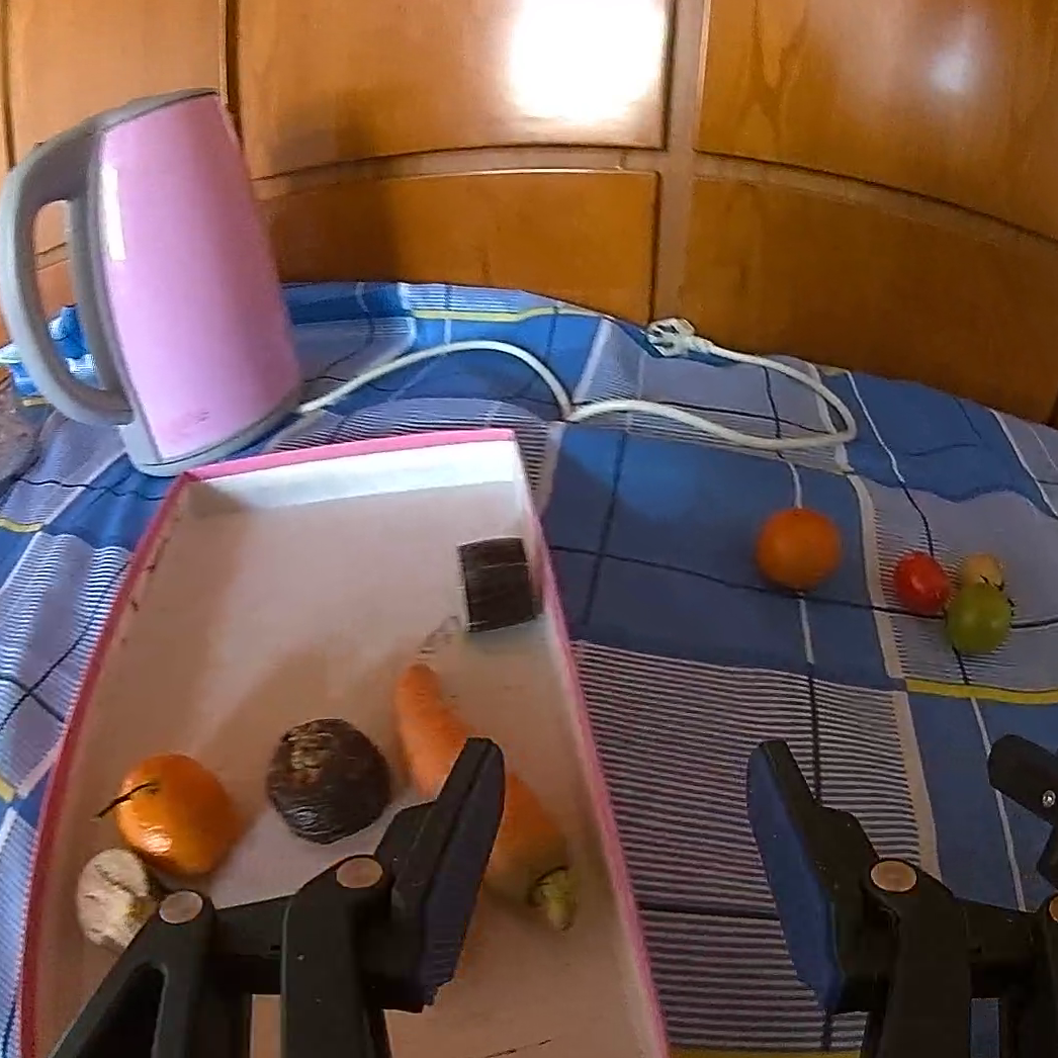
Q1. To set a sponge in the same half of the image as the pink kettle, should the robot put it in the right or left half?
A1. Left.

Q2. Would rotating the camera to the left push the pink kettle further from the centre of view?
A2. No.

Q3. Suppose I rotate this shot 90° clockwise to make it portrait. Will the carrot sit lower or higher in the frame than the dark brown round fruit at (326, 777)?
A3. Lower.

Q4. Cutting a strip off one side of this photo to lose the small pale yellowish fruit at (983, 570) but keep the tangerine at (174, 812), which side should I cut, right or left?
A4. Right.

Q5. If the carrot and the tangerine at (174, 812) traded places in a tray, with the carrot moving to where the tangerine at (174, 812) is, which way in the image would the carrot move, right or left?
A5. Left.

Q6. Poking the orange at (797, 547) so it moves away from the image's vertical centre line: left or right side?
A6. Left.

